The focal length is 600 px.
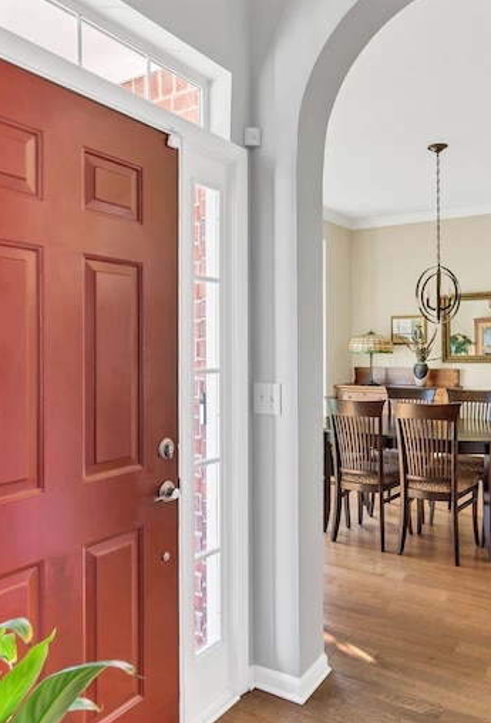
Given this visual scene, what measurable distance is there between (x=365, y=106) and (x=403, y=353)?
3364 mm

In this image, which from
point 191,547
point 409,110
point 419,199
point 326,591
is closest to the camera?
point 191,547

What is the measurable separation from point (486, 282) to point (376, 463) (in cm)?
297

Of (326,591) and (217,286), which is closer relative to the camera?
(217,286)

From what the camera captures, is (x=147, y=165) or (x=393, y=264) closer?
(x=147, y=165)

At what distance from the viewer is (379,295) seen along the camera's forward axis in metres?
6.79

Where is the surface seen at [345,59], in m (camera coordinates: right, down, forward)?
(0.38, -1.14, 2.24)

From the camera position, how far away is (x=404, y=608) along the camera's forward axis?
2974mm

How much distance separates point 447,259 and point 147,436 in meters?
5.19

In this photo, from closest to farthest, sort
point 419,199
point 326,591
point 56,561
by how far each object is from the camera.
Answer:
point 56,561, point 326,591, point 419,199

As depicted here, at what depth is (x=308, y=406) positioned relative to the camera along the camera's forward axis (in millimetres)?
2287

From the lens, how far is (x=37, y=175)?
1557 mm

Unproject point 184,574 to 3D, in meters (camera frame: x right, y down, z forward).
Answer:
(-0.20, 0.71, 2.03)

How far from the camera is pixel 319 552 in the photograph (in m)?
2.38

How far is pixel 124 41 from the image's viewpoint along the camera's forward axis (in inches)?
73.8

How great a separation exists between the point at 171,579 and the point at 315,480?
67 centimetres

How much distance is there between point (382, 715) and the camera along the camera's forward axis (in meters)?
2.12

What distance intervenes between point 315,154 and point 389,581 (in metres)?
2.35

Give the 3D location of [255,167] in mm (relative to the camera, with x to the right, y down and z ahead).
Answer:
(43, -741, 2286)

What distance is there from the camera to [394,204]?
20.2ft

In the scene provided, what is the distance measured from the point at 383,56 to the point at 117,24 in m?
1.85

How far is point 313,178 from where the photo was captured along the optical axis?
2.31 meters

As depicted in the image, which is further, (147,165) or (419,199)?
(419,199)
